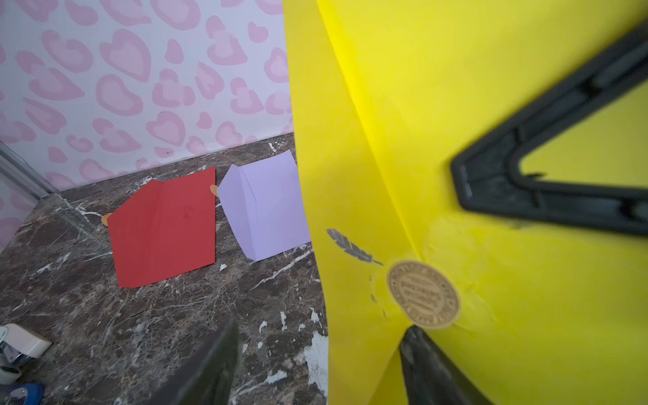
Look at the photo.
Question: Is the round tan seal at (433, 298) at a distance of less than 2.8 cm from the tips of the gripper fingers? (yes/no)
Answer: no

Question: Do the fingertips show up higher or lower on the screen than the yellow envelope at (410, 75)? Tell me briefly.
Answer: The fingertips are lower in the shot.

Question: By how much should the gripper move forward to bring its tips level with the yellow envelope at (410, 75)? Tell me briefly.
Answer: The yellow envelope at (410, 75) is 1.8 cm ahead.

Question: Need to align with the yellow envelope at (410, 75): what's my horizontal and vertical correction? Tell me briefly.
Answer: Go 2.9 cm to the right and 8.9 cm up.

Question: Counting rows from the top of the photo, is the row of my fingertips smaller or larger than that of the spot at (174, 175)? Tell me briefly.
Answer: The row number is larger for the fingertips.

